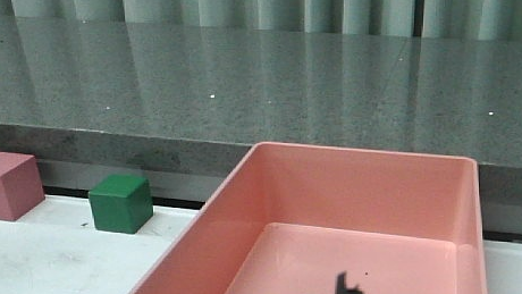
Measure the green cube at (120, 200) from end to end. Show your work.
True span ≈ 6.7 cm
Opposite edges: (120, 175), (120, 232)
Span in pixels = 232 - 175 = 57 px
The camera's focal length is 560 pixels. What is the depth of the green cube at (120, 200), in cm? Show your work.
Distance from the camera = focal length · true span / span in pixels = 560 · 6.7 / 57 = 65.8 cm
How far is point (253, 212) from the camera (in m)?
0.60
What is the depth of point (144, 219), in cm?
65.9
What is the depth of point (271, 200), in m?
0.64
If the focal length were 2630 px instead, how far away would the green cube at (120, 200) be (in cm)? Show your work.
Distance from the camera = focal length · true span / span in pixels = 2630 · 6.7 / 57 = 309.1 cm
